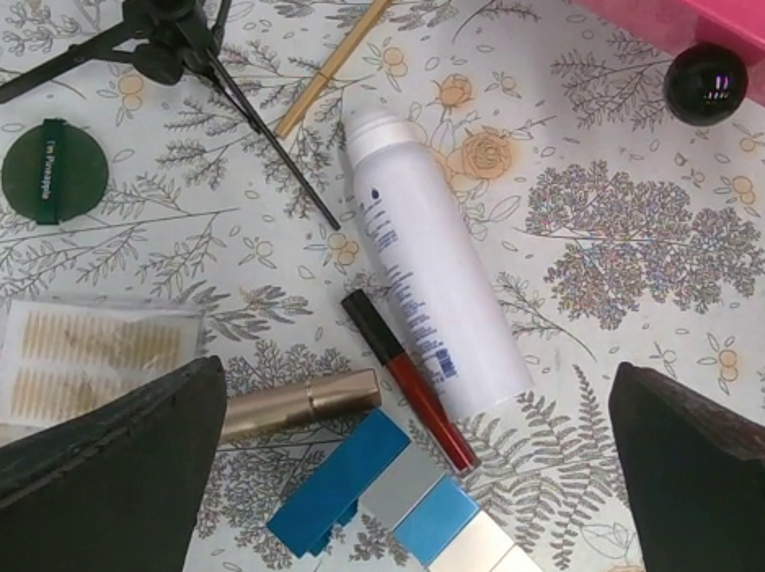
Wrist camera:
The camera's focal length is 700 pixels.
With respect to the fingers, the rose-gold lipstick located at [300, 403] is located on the left.
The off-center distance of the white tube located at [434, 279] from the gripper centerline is 0.7 centimetres to the right.
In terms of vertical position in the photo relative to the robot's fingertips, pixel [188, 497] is further down.
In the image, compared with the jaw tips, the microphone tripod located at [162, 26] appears higher.
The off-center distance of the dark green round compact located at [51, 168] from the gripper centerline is 18.2 centimetres to the left.
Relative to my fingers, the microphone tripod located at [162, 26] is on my left.
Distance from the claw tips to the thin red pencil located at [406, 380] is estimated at 19.2 centimetres.
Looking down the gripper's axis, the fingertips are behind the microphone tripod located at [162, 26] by 20.0 centimetres.
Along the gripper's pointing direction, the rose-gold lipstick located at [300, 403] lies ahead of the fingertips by 8.9 centimetres.
